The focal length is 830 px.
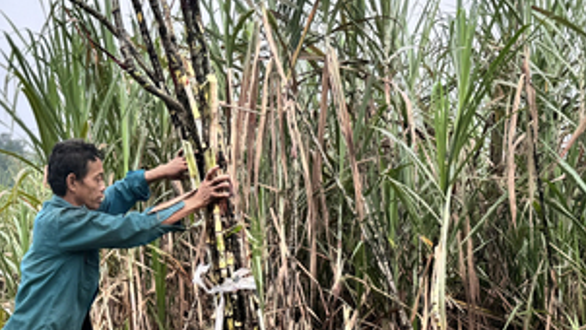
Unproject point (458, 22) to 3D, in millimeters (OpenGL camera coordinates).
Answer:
(651, 562, -3449)

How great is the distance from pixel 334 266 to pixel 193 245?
600 millimetres

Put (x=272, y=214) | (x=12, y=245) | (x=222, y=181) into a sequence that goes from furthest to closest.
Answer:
(x=12, y=245) → (x=272, y=214) → (x=222, y=181)

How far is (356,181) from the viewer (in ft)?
10.0

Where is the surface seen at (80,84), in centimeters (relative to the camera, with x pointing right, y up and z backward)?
(-86, 33, -334)

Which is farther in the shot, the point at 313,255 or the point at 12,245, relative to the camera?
the point at 12,245

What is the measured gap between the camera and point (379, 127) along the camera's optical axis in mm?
3317

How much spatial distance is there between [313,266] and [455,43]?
3.78 feet

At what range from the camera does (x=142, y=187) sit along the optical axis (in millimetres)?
2444

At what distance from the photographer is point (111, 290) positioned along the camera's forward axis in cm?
338

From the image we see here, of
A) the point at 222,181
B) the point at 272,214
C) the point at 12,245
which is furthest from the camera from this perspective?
the point at 12,245

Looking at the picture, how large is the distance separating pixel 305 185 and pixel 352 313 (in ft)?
1.75

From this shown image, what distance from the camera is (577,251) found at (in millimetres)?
3279

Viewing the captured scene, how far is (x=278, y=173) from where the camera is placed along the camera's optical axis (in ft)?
10.4

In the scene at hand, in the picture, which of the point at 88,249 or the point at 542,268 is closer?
the point at 88,249

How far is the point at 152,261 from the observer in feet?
10.9

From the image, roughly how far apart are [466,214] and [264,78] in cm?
98

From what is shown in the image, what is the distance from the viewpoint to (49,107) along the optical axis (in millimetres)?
3373

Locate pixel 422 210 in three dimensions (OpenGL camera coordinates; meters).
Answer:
(0.51, -0.18, -3.38)

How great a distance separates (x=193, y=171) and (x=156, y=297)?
5.01 feet

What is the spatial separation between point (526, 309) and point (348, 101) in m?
1.09

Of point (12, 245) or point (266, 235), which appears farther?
point (12, 245)

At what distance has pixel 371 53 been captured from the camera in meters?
3.54
